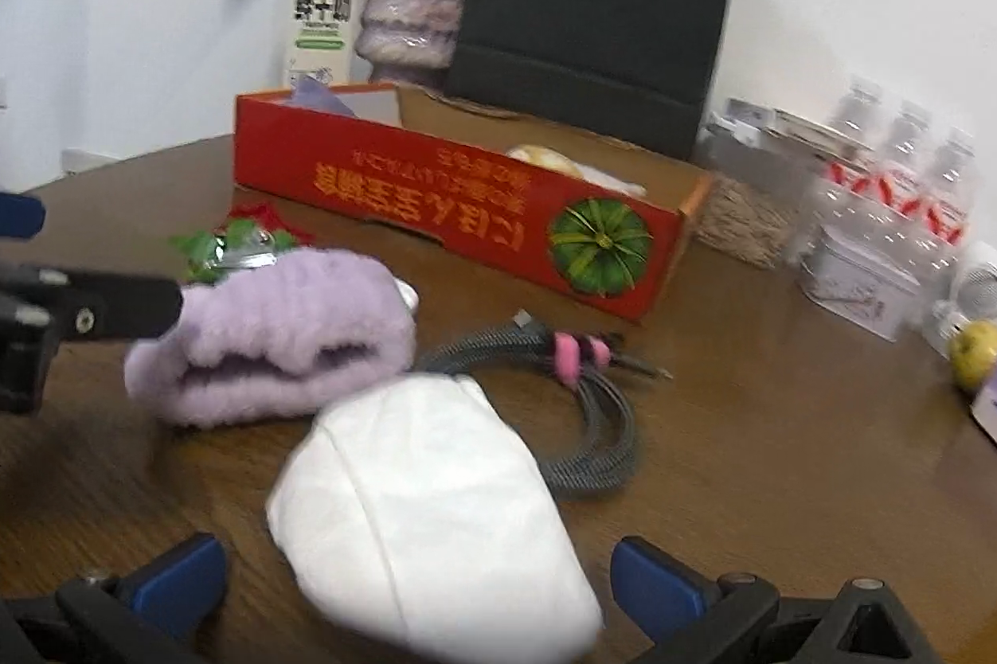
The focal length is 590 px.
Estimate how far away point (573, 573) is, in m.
0.14
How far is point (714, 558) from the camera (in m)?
0.18
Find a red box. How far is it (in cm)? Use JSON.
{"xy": [438, 177], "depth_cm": 33.6}
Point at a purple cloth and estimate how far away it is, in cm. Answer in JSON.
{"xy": [287, 338], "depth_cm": 18.4}
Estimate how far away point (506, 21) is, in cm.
48.4
